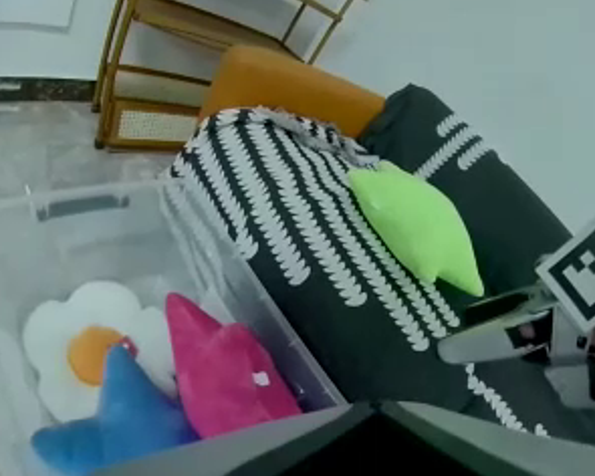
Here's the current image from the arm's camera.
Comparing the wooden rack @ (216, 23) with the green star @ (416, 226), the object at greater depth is the wooden rack.
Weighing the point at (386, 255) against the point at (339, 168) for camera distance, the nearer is the point at (386, 255).
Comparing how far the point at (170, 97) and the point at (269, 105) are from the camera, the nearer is the point at (269, 105).
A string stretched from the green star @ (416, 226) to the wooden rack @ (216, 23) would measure 1.109m.
